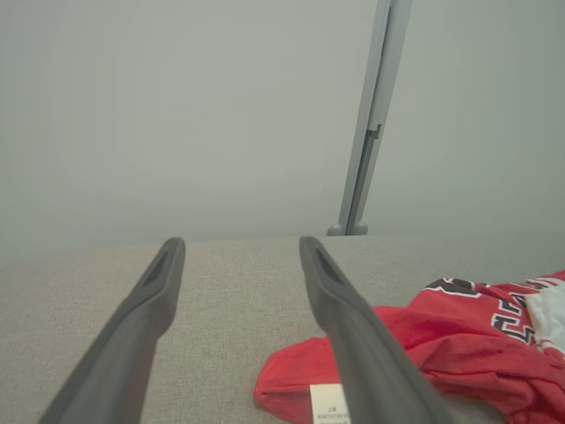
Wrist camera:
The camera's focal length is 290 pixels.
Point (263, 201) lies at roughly 74 cm from the camera.
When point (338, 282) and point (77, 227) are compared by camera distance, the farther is point (77, 227).
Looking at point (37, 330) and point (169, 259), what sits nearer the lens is point (169, 259).
